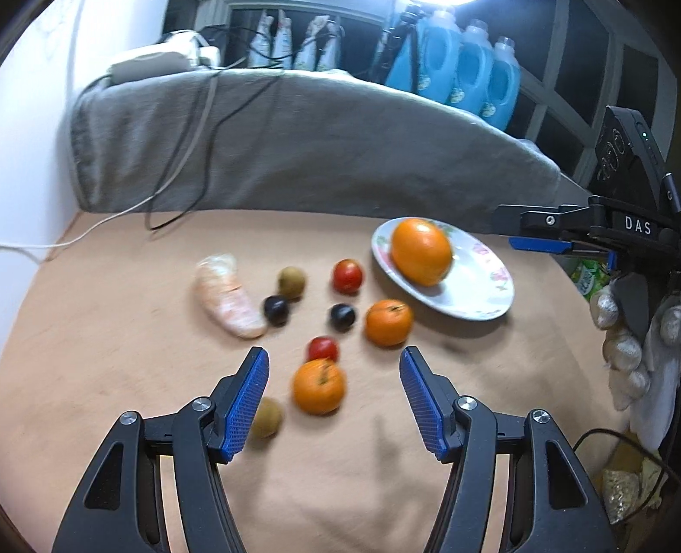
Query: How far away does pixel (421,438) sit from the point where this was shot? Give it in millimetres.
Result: 158 millimetres
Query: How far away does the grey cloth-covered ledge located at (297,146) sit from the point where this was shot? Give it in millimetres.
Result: 293 millimetres
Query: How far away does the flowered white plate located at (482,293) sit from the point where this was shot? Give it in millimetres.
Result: 281 millimetres
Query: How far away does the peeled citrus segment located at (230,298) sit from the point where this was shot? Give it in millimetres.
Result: 203 millimetres
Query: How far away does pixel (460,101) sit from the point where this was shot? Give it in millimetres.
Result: 490 millimetres
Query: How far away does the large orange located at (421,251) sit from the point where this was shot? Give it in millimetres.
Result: 252 millimetres
